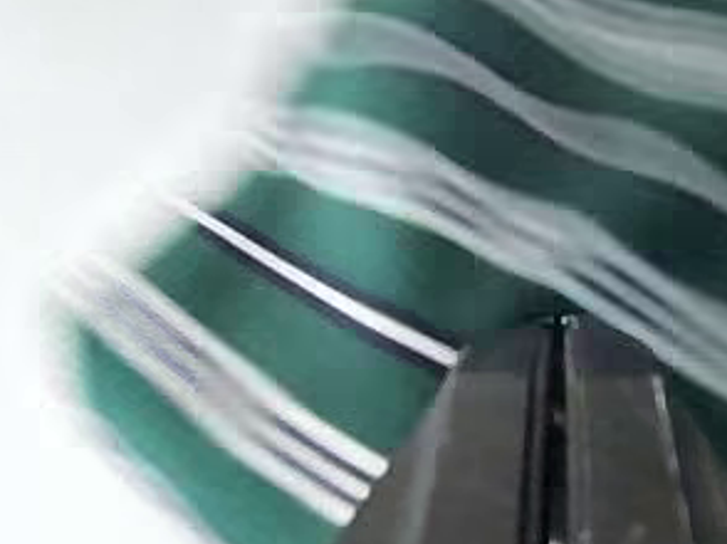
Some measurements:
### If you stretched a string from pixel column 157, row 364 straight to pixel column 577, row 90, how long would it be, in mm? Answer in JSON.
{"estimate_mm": 71}

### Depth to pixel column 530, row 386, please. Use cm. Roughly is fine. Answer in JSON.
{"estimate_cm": 7}

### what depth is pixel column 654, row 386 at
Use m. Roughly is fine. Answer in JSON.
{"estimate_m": 0.07}

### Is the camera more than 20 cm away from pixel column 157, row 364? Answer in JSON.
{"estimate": false}

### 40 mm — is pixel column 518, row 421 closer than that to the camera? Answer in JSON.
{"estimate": false}

